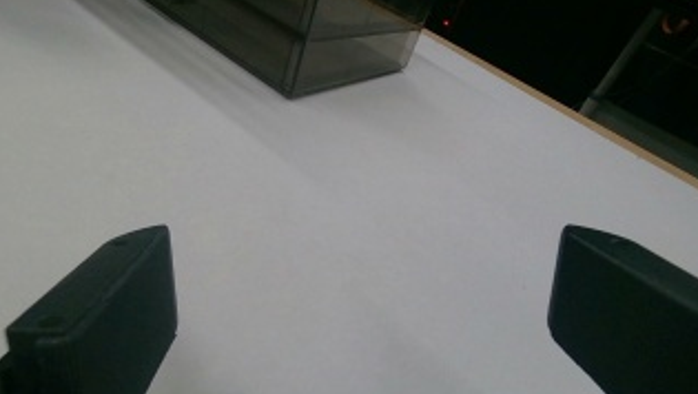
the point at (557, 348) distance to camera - 7 inches
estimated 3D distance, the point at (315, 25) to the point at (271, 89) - 2 inches
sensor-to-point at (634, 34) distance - 57 inches
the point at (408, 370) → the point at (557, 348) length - 3 inches
